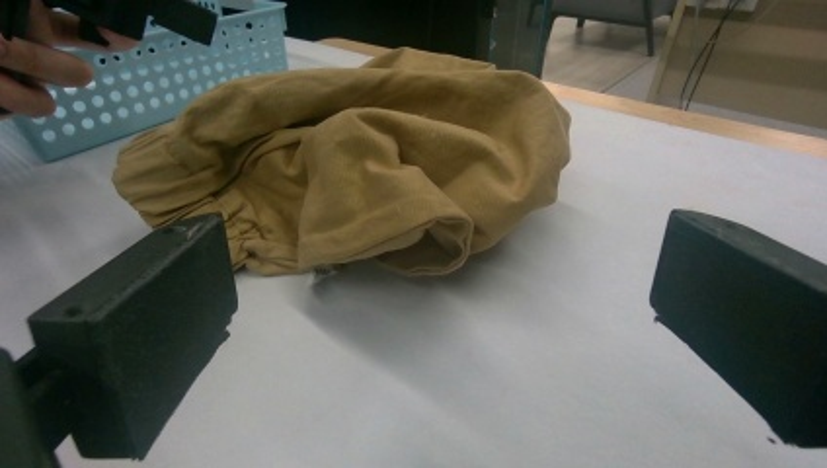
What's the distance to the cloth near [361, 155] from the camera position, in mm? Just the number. 187
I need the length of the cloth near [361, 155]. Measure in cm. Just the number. 24.0
